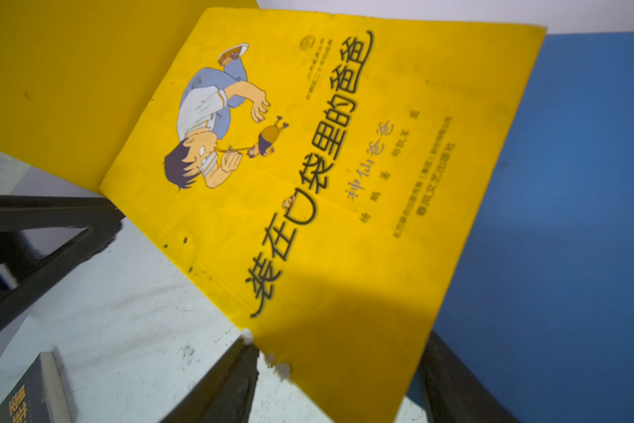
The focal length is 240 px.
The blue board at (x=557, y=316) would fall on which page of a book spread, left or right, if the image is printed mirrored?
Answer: left
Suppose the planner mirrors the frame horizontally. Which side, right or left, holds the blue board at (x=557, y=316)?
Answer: left
